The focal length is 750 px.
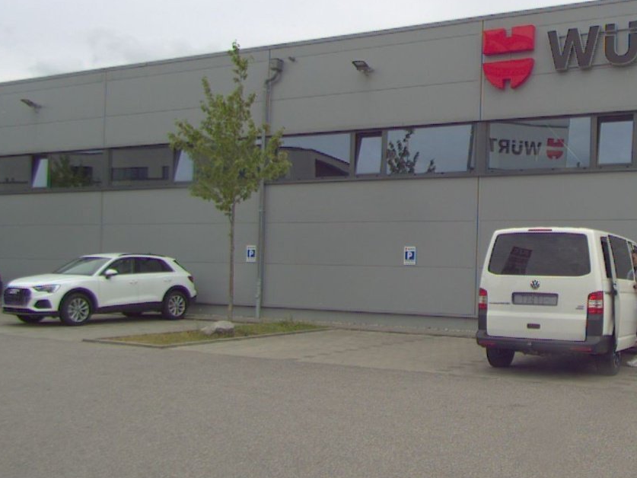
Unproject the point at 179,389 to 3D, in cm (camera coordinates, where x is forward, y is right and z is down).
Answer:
(858, -148, 158)

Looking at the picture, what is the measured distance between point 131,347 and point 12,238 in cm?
1469

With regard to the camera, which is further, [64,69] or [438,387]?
[64,69]

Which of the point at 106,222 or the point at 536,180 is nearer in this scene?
the point at 536,180

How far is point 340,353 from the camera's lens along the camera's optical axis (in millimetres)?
11464

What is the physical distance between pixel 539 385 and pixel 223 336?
23.2 feet

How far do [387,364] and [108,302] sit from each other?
9917mm

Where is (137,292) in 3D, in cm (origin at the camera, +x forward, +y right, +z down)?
(1886, -417, 124)

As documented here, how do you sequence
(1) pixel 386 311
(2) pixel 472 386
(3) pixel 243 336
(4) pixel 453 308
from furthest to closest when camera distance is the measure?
(1) pixel 386 311
(4) pixel 453 308
(3) pixel 243 336
(2) pixel 472 386

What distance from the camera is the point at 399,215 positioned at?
1738 cm

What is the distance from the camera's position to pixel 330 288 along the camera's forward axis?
1846 cm

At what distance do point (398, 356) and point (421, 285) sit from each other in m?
6.09

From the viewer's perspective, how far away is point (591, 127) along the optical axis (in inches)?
588

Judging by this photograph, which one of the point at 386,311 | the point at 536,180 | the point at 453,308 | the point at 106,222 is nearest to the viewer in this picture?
the point at 536,180

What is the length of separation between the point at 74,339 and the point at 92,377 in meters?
4.23

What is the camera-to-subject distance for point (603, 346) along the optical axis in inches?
377

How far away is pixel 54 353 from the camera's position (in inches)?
460

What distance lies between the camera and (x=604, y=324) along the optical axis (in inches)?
375

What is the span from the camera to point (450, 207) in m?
16.6

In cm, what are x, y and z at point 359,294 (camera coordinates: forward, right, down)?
(1788, 100, 126)

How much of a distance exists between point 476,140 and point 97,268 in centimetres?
914

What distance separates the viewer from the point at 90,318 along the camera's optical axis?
17918 mm

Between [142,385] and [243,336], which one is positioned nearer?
[142,385]
